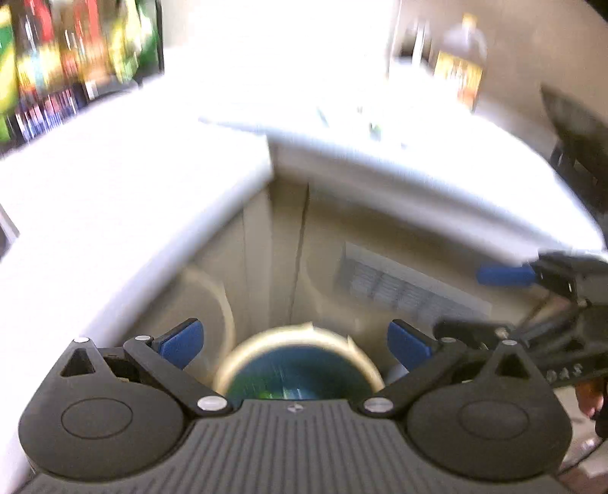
The camera is separated from the spot at pixel (270,30) by thirty-eight centimetres.
Given the spot at pixel (165,267) and the spot at pixel (477,151), the farther one from the lens is the spot at pixel (477,151).
Measured from the camera, the spot at pixel (303,54) is forty-eight centimetres away.
